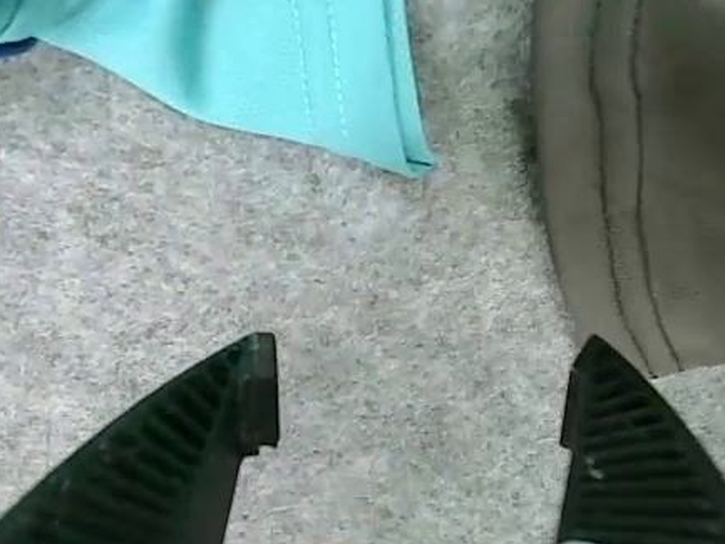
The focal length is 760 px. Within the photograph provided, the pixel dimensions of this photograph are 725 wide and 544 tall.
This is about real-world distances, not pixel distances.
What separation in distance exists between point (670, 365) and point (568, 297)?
0.122 ft

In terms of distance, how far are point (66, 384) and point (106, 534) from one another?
116 millimetres

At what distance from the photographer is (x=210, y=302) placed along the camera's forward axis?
0.182 meters

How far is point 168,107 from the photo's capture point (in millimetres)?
154

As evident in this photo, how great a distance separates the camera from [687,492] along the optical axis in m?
0.094

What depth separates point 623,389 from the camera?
11.4cm

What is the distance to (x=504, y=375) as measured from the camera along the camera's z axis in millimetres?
203

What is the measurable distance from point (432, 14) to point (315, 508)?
14.3cm

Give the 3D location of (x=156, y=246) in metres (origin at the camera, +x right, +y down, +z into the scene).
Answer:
(-0.047, -0.006, 0.172)

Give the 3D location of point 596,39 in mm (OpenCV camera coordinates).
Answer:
(47, -47, 155)

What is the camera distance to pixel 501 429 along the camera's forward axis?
0.214m

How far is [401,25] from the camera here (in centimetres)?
14.4

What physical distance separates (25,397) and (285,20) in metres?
0.119

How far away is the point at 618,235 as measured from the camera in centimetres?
18.1

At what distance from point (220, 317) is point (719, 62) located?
122 mm

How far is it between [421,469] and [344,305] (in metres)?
0.061

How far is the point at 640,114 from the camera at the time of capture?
6.47 inches

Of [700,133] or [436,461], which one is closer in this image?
[700,133]

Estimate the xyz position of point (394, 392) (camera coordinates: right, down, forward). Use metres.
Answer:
(0.008, 0.031, 0.203)

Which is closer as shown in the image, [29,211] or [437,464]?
[29,211]
